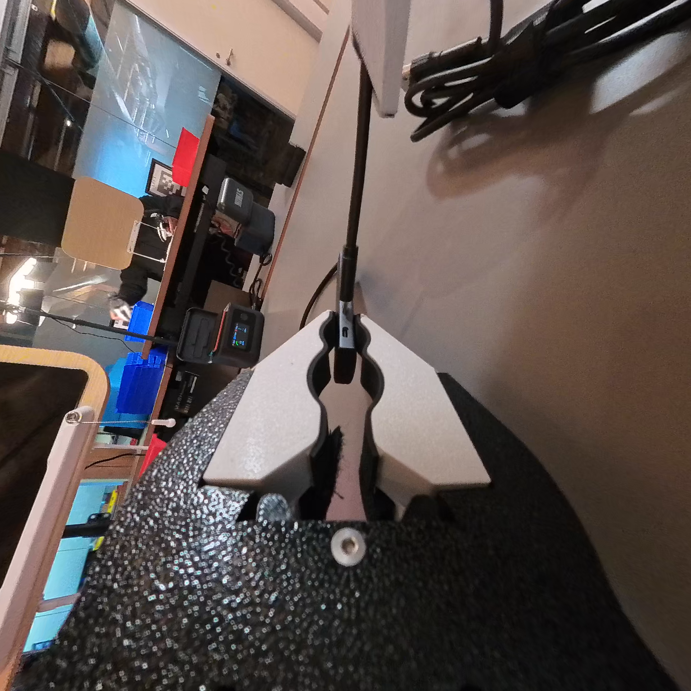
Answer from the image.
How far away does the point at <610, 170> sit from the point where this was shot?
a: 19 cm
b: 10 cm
b
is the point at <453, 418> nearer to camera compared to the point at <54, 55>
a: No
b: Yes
b
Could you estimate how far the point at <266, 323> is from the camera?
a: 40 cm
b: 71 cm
a
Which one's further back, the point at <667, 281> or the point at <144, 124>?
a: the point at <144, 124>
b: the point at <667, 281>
a
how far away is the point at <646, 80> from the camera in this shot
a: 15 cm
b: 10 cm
b
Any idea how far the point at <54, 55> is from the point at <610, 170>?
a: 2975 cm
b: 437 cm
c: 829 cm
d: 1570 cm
b
